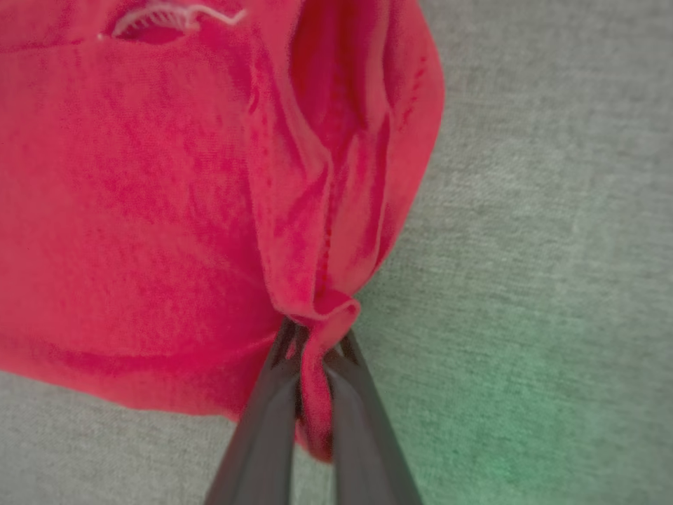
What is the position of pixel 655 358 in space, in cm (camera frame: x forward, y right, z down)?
(8.2, 7.1, 2.4)

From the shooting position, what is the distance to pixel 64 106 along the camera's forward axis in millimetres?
87

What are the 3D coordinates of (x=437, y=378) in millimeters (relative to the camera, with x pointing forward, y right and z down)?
(88, 25, 31)

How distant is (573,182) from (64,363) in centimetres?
14.6

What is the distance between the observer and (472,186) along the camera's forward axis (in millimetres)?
82

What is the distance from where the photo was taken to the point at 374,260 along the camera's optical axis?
8.3 cm

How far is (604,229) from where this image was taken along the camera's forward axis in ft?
0.26

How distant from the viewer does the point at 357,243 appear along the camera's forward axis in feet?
0.27

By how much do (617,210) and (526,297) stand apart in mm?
26

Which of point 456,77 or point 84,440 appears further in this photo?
point 84,440

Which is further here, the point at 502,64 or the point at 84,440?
the point at 84,440

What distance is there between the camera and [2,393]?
112 millimetres

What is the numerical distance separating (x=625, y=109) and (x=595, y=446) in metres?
0.08

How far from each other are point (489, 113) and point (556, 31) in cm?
2.2

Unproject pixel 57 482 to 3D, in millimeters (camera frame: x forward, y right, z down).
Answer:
(114, -101, 84)

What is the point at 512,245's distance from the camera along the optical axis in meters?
0.08

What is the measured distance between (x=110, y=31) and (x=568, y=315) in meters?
0.13

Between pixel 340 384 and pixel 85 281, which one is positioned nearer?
pixel 340 384

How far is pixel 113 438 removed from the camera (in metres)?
0.11

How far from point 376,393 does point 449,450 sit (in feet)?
0.12

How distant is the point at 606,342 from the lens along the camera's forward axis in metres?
0.08
